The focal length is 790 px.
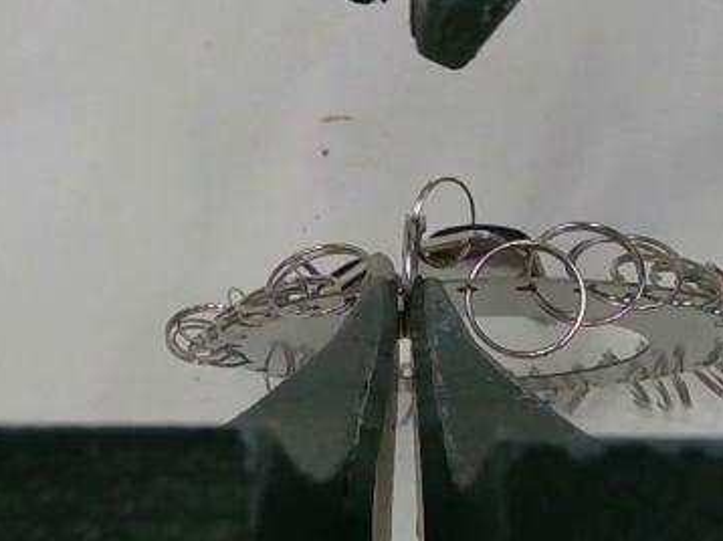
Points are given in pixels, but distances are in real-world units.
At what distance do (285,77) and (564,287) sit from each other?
24.3 centimetres

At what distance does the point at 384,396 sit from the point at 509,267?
7.0 cm

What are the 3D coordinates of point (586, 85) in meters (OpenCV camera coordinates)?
(0.092, -0.076, 0.314)

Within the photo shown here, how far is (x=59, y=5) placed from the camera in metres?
0.427

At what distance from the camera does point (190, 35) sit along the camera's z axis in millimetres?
391

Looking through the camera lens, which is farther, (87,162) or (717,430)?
(87,162)

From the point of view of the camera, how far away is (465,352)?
0.341 ft

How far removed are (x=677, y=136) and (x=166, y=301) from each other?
227 mm

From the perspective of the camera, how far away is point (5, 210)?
0.404 metres

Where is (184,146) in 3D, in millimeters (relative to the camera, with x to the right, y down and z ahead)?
(-83, -59, 376)

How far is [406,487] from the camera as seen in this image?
0.352 ft

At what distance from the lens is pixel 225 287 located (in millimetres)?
350

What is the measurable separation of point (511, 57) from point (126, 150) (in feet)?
0.624

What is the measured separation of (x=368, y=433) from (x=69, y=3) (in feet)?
1.350

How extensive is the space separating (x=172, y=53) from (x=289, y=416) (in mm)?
342

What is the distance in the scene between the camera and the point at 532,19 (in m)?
0.329

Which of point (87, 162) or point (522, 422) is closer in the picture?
point (522, 422)

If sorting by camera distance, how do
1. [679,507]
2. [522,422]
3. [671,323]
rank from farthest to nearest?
1. [671,323]
2. [522,422]
3. [679,507]

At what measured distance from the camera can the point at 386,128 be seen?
341mm

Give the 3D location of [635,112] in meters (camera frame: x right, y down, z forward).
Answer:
(0.109, -0.063, 0.305)

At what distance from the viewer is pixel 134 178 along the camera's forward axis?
1.251 feet

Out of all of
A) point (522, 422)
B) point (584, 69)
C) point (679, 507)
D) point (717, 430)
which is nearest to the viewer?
point (679, 507)

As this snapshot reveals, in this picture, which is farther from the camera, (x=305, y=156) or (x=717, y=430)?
(x=305, y=156)
